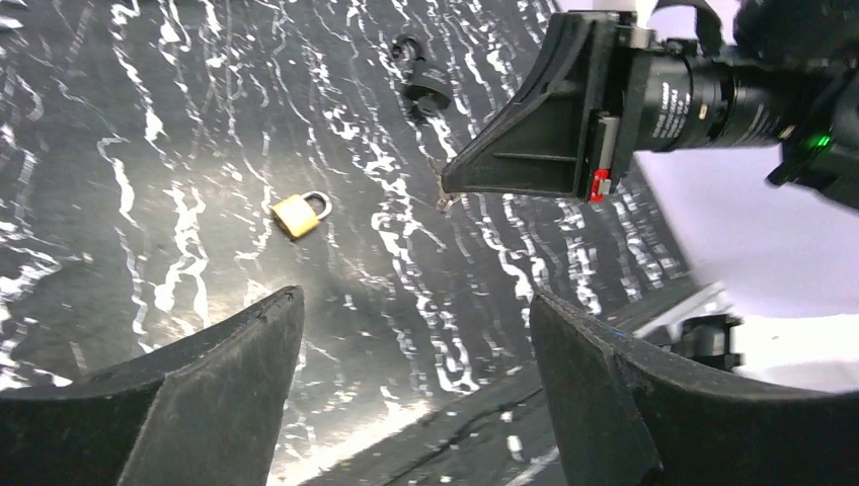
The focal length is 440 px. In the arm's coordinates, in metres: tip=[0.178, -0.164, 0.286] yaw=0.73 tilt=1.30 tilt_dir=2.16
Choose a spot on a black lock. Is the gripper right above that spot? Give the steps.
Black lock: pixel (427, 90)
Spot straight below the gripper: (270, 376)
Error right in the picture ≈ 0.139 m
Error up in the picture ≈ 0.346 m
Picture right, in the arm's axes = (cos(yaw), sin(yaw)) = (cos(0.73), sin(0.73)) = (0.745, 0.667)
Picture up, in the arm's axes = (-sin(yaw), cos(yaw)) = (-0.667, 0.745)
Move = error right × picture right + error up × picture up = 0.139 × (0.745, 0.667) + 0.346 × (-0.667, 0.745) = (-0.127, 0.350) m
New position = tip + move = (0.178, -0.164) + (-0.127, 0.350) = (0.051, 0.186) m
Length of the move = √((-0.127)² + 0.350²) = 0.372 m
Lined up (within 0.02 m)? 0.372 ≥ 0.02, so no
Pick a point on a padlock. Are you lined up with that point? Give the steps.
Padlock: pixel (296, 217)
Spot straight below the gripper: (270, 376)
Error right in the picture ≈ 0.003 m
Error up in the picture ≈ 0.147 m
Picture right, in the arm's axes = (cos(yaw), sin(yaw)) = (cos(0.73), sin(0.73)) = (0.745, 0.667)
Picture up, in the arm's axes = (-sin(yaw), cos(yaw)) = (-0.667, 0.745)
Move = error right × picture right + error up × picture up = 0.003 × (0.745, 0.667) + 0.147 × (-0.667, 0.745) = (-0.096, 0.112) m
New position = tip + move = (0.178, -0.164) + (-0.096, 0.112) = (0.082, -0.052) m
Length of the move = √((-0.096)² + 0.112²) = 0.148 m
Lined up (within 0.02 m)? 0.148 ≥ 0.02, so no
